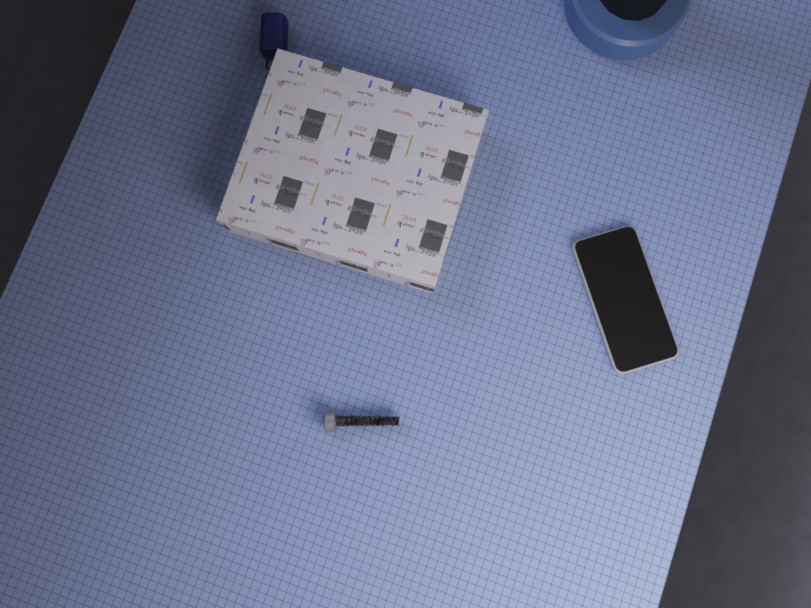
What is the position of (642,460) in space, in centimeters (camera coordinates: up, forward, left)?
(-15.9, 61.2, -24.0)

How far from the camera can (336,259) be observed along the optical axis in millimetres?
605

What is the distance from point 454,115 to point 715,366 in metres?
0.372

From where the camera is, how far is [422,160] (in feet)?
1.975

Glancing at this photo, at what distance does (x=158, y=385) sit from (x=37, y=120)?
28.7cm

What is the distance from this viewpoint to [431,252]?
1.934ft

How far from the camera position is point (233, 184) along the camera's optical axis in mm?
598

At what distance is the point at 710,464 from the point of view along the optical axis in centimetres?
114.3

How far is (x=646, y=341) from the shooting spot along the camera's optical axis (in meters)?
0.620

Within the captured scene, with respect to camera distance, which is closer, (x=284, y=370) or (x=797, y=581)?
(x=284, y=370)

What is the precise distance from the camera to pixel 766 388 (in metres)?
1.051

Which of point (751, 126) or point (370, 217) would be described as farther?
point (751, 126)

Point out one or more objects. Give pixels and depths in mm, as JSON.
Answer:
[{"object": "box", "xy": [353, 170], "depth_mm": 600}, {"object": "bolt", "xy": [356, 420], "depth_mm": 601}]

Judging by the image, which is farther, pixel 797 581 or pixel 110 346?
pixel 797 581

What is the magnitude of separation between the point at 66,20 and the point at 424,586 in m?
0.654

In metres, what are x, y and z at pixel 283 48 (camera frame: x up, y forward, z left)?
(0.274, 0.648, 0.130)

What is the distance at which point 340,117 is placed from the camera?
1.994 ft

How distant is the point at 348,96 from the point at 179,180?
0.205 m
